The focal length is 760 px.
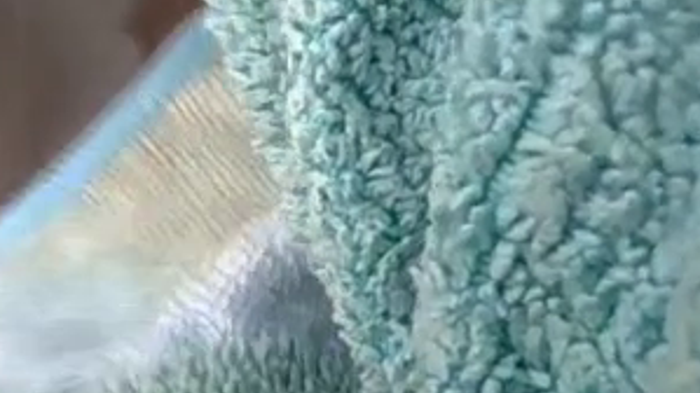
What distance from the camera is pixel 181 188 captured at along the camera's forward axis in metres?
0.138

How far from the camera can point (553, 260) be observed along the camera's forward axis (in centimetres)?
7.5

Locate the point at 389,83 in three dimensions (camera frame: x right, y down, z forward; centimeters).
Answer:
(0.5, -1.4, 9.9)

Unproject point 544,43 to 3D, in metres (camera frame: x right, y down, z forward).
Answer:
(0.020, -0.016, 0.079)

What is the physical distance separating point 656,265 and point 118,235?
3.89 inches

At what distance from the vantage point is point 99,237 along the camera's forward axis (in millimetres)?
141

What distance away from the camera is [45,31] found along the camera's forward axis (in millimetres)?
241

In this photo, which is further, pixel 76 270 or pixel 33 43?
pixel 33 43

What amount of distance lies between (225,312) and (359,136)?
4.3 centimetres

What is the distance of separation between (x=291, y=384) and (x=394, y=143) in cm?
4.4

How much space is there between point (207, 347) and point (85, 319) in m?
0.025

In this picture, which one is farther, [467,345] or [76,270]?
[76,270]

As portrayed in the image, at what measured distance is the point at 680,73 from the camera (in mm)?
71

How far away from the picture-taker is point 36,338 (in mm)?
136

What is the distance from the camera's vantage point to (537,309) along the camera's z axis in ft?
0.245

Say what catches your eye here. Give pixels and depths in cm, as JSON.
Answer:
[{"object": "teal towel", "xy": [626, 253], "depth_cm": 7.1}]

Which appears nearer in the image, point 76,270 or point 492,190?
point 492,190

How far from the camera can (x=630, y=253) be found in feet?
0.232
